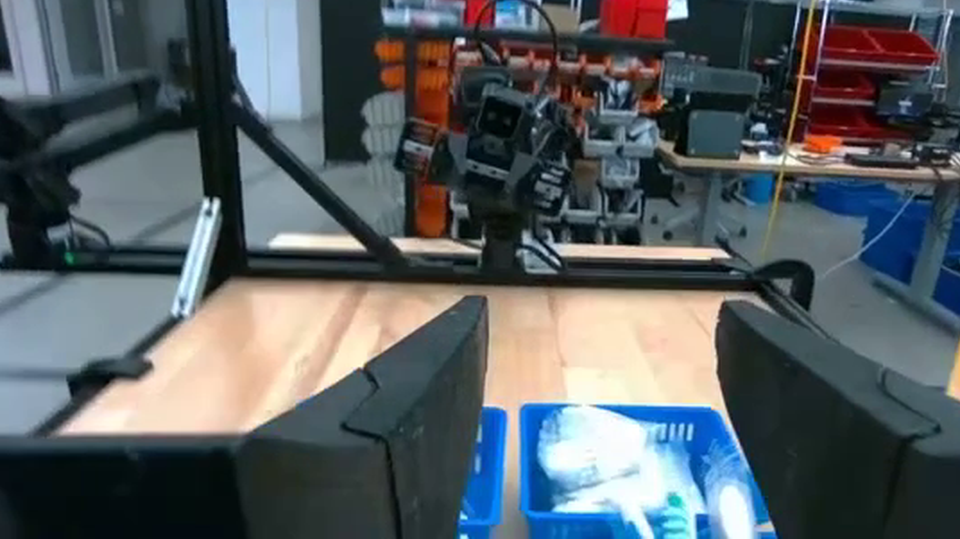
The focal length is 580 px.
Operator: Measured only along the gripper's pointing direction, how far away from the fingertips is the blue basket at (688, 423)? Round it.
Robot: 26 centimeters
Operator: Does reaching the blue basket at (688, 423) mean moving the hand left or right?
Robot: Right
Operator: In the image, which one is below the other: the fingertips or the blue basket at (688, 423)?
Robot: The blue basket at (688, 423)
